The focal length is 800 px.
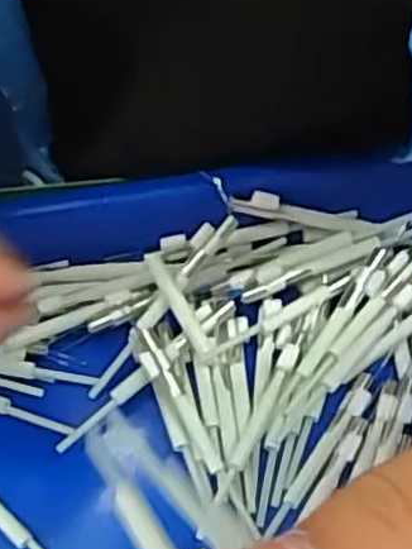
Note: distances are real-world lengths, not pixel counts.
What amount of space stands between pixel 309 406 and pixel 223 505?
1.61 inches

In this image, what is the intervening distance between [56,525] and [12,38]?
0.147 metres

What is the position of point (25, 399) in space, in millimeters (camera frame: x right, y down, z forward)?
(-56, 39, 244)

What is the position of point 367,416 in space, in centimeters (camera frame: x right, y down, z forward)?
(4.8, 4.2, 23.4)

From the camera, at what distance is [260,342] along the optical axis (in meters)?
0.250

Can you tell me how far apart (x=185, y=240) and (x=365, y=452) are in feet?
0.289

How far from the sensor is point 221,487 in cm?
22.2

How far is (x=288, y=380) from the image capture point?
0.780 ft

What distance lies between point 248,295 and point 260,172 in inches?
1.50

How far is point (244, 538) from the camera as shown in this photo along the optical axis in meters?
0.215

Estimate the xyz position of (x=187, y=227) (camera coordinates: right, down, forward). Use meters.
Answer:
(-0.006, -0.015, 0.261)

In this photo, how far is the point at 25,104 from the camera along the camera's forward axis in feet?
0.914

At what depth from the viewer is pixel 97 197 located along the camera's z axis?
260 millimetres

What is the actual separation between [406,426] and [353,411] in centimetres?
1.6

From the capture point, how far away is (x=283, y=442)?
233mm

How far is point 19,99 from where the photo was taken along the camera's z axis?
0.275 meters

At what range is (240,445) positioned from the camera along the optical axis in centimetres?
22.8

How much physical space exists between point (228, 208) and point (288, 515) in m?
0.096
